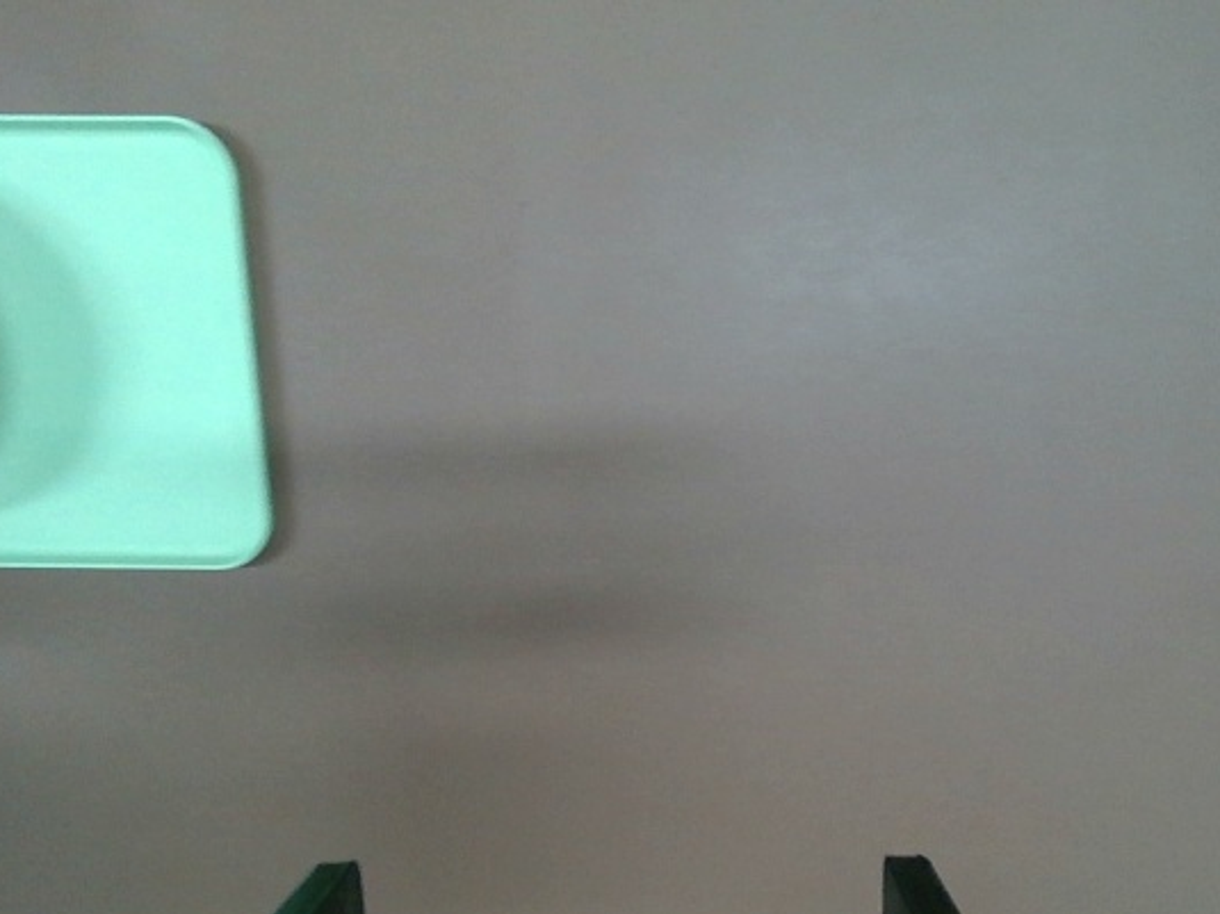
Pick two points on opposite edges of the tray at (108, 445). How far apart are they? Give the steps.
Real span ≈ 26.9 cm
Edge pixels: (109, 117), (109, 566)
Apparent span = 566 - 117 = 449 px
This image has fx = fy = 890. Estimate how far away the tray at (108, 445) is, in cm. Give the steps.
Depth = focal length · real span / apparent span = 890 · 26.9 / 449 = 53.3 cm
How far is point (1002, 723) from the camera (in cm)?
56.9
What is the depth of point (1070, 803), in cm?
58.1
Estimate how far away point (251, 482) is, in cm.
54.7
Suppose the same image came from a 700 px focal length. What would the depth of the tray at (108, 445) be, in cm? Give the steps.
Depth = focal length · real span / apparent span = 700 · 26.9 / 449 = 41.9 cm
